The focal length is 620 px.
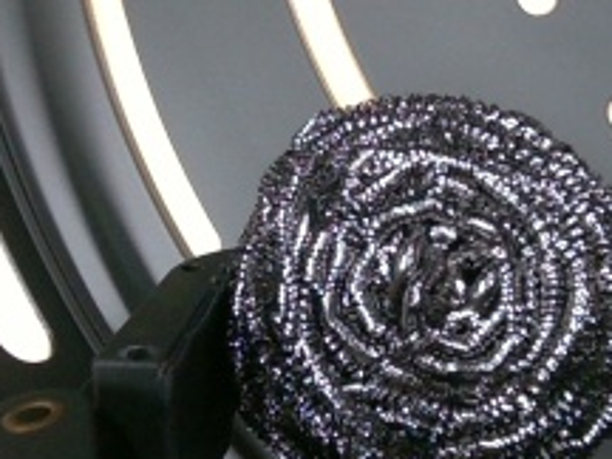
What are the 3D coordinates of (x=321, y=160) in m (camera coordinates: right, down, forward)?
(0.002, -0.008, 0.076)

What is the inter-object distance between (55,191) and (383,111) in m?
0.082

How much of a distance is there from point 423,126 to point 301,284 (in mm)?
24

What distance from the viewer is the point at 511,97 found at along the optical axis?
0.385 feet

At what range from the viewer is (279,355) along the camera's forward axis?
71 mm

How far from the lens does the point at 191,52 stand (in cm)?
12.9

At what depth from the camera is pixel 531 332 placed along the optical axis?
65mm

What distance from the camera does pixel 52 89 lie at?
0.435 feet

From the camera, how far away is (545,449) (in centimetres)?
6.5

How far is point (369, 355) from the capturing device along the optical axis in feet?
0.221

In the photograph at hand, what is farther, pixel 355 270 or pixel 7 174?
pixel 7 174

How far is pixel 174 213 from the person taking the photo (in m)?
0.128

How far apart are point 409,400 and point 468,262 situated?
0.016m

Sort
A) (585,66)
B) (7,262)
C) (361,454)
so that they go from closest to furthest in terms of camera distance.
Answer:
(361,454) → (585,66) → (7,262)

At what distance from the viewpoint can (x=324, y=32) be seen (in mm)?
124

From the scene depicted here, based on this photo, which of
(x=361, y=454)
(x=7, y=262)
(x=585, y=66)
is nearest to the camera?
(x=361, y=454)

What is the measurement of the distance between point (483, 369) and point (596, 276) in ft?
0.055

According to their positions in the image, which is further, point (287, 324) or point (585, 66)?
point (585, 66)

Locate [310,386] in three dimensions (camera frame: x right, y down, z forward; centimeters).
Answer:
(0.1, 1.8, 6.9)

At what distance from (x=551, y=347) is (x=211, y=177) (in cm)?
8.1

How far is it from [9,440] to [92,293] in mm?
69

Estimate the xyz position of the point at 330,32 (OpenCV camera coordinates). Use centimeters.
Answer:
(0.5, -3.9, 12.4)

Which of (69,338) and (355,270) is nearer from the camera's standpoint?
(355,270)
